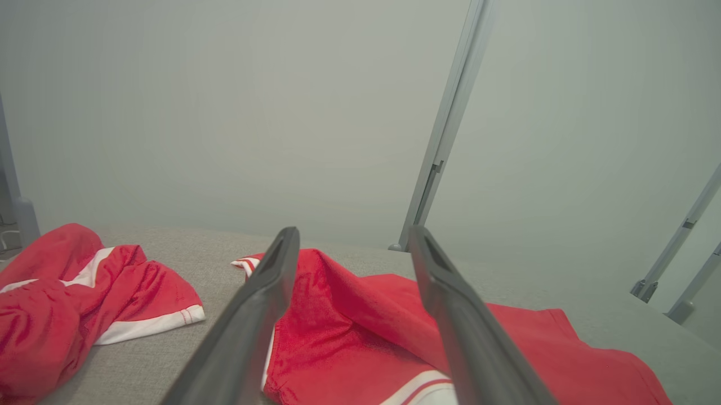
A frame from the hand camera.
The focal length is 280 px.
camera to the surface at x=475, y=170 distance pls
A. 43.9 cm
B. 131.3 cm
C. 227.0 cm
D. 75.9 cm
D
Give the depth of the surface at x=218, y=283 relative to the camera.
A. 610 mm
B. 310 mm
B
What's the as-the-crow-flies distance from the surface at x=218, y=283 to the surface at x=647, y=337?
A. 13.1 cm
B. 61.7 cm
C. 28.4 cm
B
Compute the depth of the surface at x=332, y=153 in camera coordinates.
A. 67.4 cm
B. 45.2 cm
A
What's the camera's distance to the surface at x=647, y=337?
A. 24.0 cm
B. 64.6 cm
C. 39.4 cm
C
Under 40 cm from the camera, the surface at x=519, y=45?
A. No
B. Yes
A
